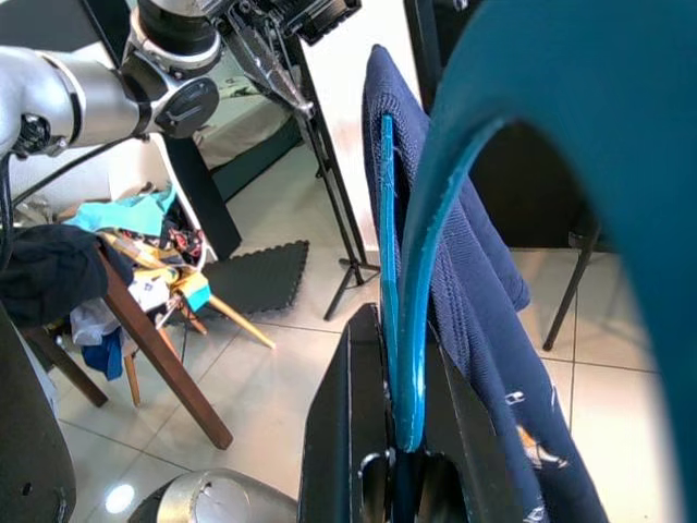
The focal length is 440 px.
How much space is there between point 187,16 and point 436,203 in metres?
0.31

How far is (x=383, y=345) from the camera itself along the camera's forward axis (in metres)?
0.08

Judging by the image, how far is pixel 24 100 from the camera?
27.6 cm

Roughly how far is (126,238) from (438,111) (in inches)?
40.42

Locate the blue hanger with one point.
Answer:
(405, 361)

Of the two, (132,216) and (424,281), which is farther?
(132,216)

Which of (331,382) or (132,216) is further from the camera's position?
(132,216)

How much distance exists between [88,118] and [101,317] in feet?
2.37

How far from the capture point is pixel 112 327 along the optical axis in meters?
0.92

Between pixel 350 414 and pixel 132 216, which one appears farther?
pixel 132 216

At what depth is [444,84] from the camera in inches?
2.37

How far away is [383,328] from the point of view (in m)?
0.09

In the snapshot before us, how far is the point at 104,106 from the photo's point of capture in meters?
0.32

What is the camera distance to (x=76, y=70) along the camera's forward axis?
0.30m

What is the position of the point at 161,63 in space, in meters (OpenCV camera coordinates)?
(-0.139, -0.143, 0.331)

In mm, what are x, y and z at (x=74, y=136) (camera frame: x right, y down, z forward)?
(-193, -83, 313)

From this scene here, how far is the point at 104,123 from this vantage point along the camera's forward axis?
1.059 feet

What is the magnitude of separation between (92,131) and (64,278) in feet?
2.06
